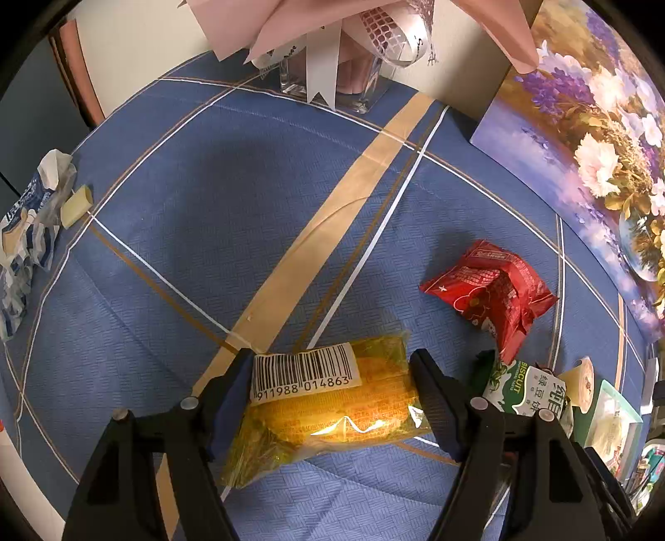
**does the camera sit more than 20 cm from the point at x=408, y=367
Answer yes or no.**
No

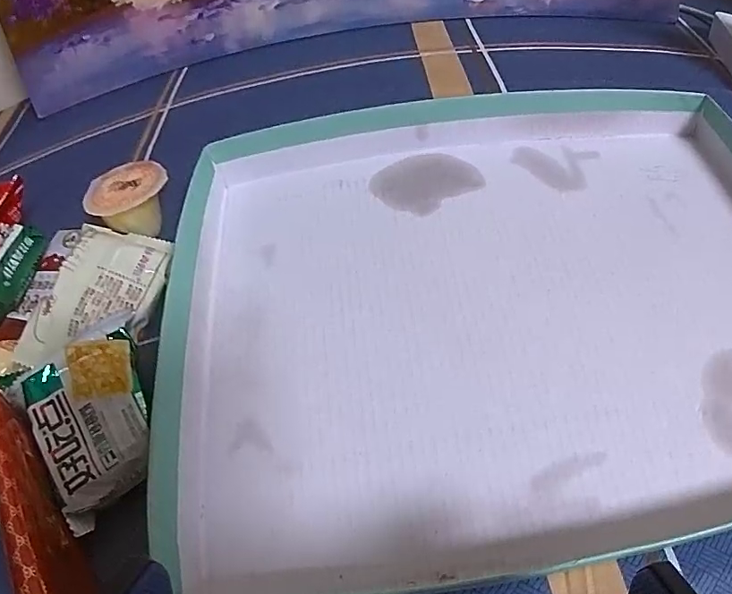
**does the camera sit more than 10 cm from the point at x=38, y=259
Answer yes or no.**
Yes

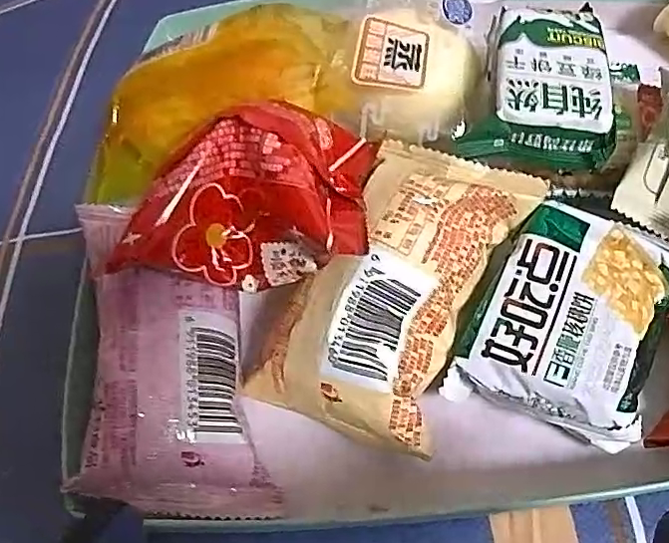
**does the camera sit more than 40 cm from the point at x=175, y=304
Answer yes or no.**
No

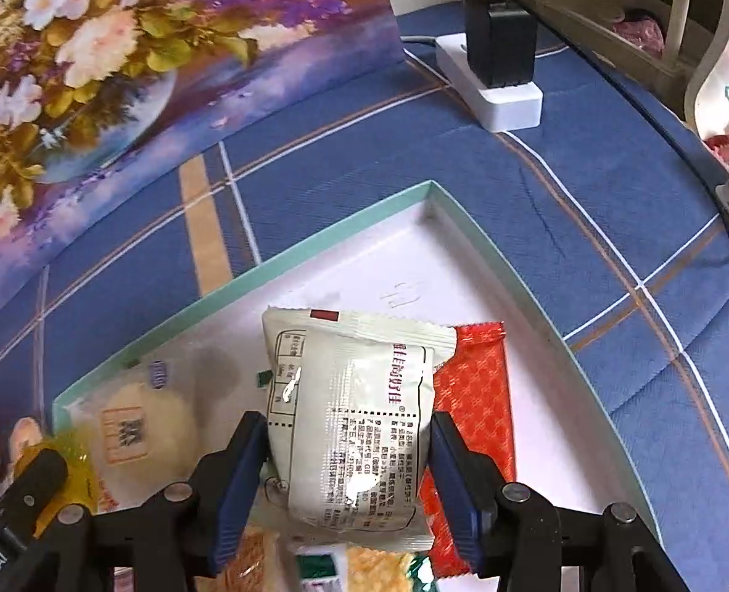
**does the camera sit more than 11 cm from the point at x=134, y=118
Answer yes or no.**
Yes

